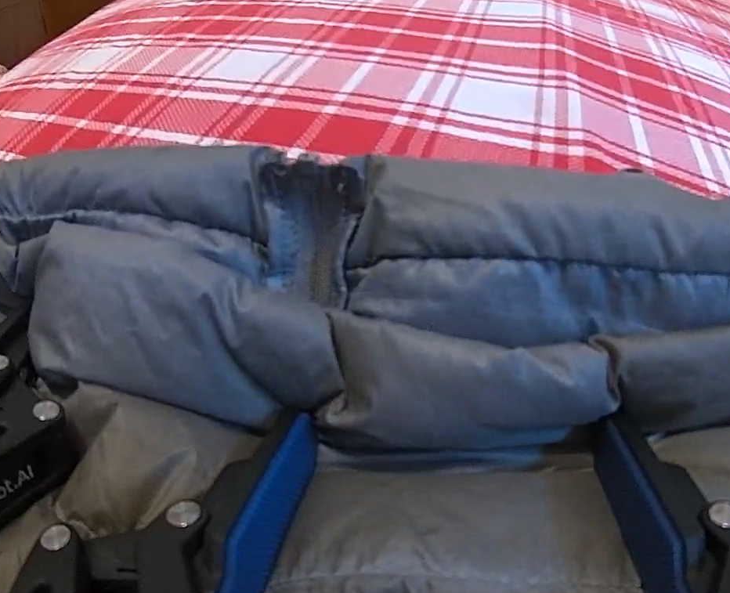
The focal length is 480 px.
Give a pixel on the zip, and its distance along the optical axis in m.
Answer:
[307, 248], 0.119 m

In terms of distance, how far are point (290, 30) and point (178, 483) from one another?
289 millimetres

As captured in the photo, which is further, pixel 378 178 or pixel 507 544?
pixel 378 178

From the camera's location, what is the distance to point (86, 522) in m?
0.092

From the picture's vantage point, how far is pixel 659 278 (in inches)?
3.95

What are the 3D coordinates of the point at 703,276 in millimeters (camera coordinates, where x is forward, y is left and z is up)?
(100, -85, 6)

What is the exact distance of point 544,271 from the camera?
0.103 metres

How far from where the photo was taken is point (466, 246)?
4.18 inches

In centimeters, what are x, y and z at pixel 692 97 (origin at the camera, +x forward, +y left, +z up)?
(22.4, -19.2, 12.4)

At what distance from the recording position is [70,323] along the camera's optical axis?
115mm

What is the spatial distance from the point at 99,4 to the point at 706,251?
1.800m

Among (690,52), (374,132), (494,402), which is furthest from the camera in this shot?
(690,52)

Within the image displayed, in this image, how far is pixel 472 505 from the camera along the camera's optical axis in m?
0.092

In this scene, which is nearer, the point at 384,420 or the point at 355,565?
the point at 355,565

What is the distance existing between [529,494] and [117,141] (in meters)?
0.234

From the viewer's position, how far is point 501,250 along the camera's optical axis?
105 millimetres

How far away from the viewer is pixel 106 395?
112mm

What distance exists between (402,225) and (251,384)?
51 millimetres
